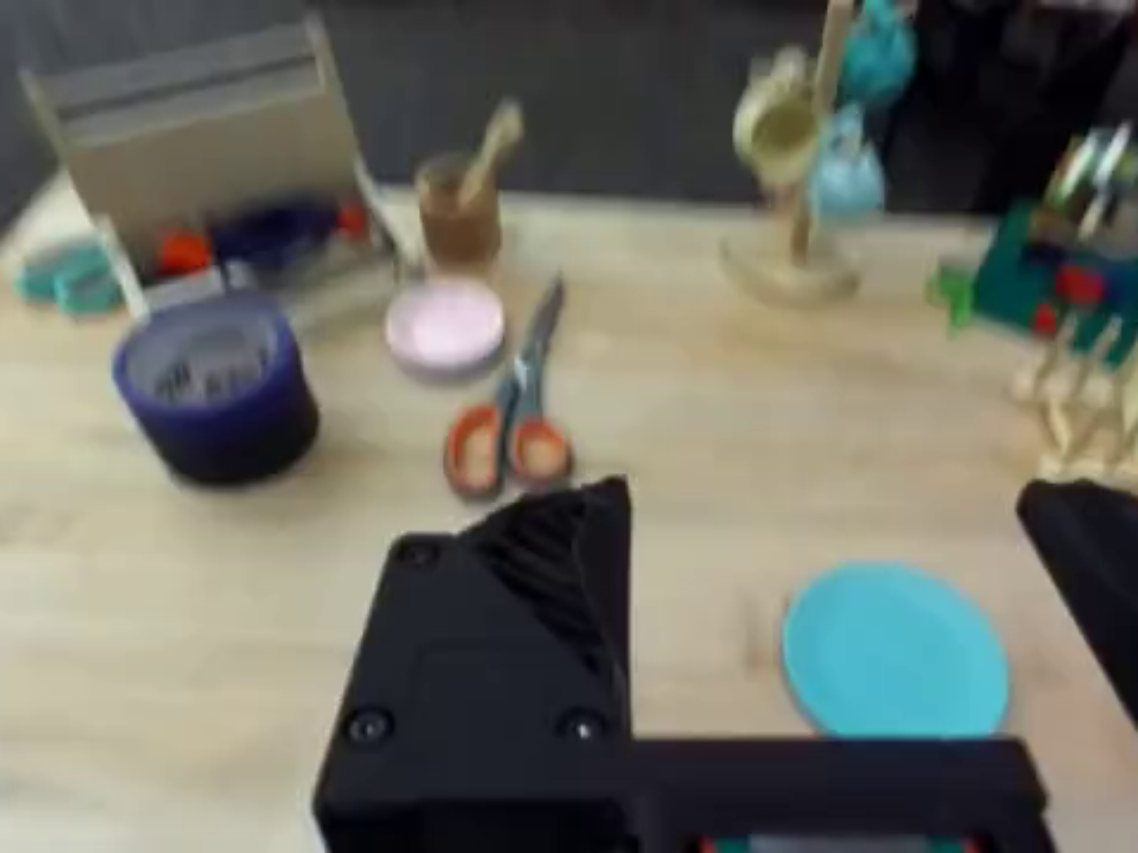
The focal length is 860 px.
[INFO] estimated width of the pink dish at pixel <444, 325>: 8.2 centimetres.
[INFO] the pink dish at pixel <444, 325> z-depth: 59.8 centimetres.
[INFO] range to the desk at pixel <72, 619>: 45.7 centimetres.
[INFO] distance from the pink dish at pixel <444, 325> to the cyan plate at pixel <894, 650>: 35.8 centimetres.
